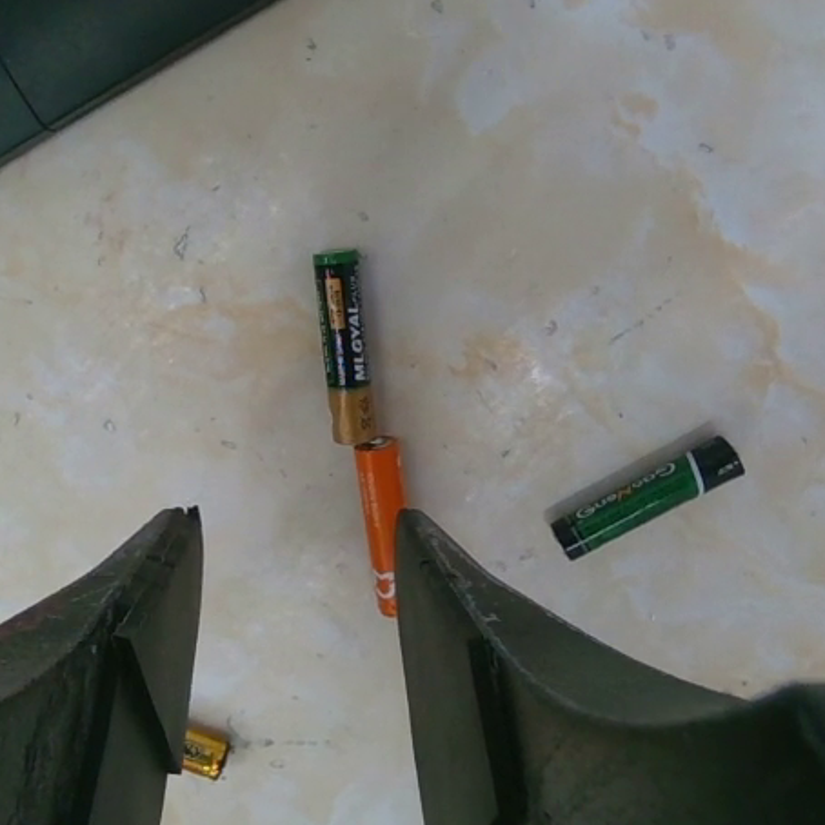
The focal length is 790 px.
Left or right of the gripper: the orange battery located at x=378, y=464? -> right
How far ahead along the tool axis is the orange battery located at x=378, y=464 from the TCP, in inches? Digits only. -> 1.0
